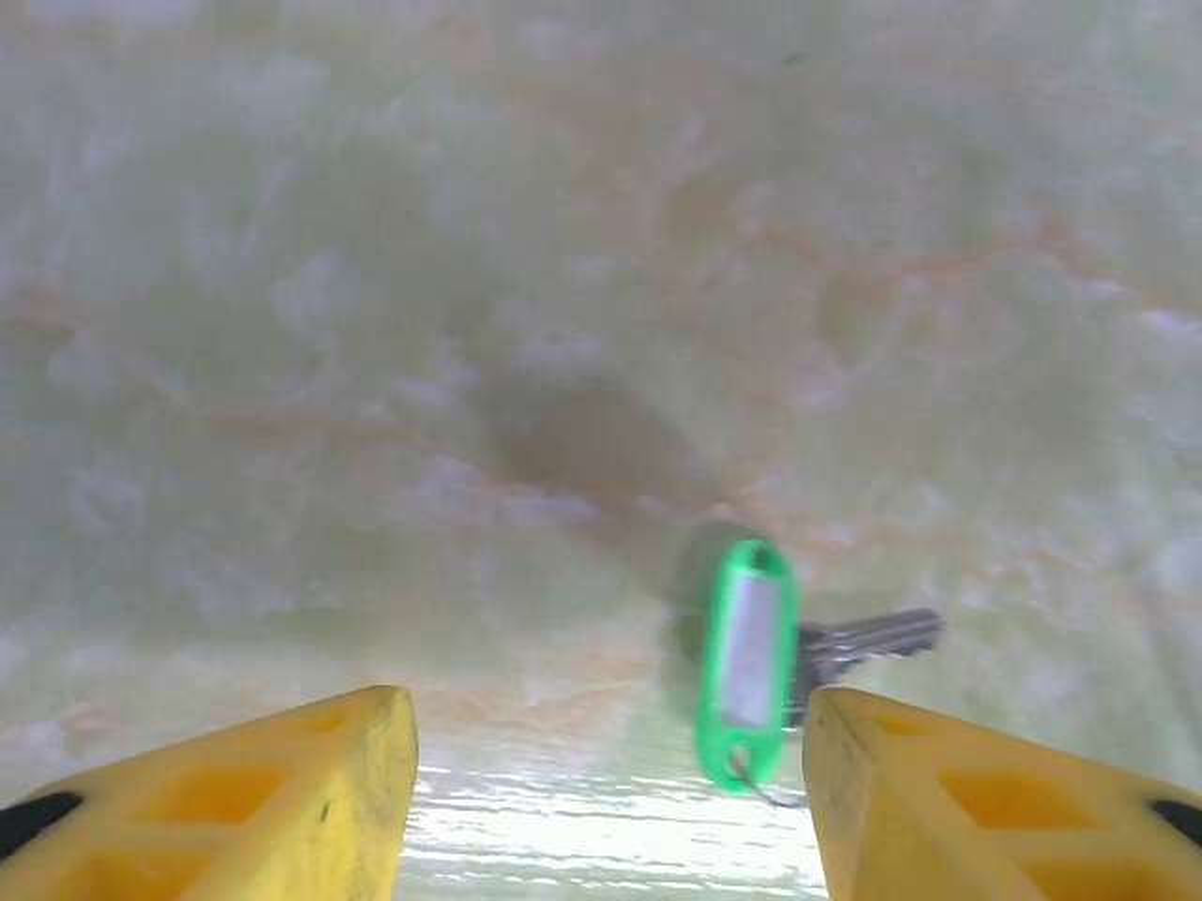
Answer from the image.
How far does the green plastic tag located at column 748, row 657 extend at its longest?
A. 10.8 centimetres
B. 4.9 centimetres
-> B. 4.9 centimetres
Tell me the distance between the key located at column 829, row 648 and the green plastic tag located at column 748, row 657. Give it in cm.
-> 2.1 centimetres
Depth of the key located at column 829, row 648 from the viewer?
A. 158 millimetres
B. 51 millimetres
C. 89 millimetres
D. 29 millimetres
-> A. 158 millimetres
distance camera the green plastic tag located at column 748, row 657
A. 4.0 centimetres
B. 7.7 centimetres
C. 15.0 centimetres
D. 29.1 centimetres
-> C. 15.0 centimetres
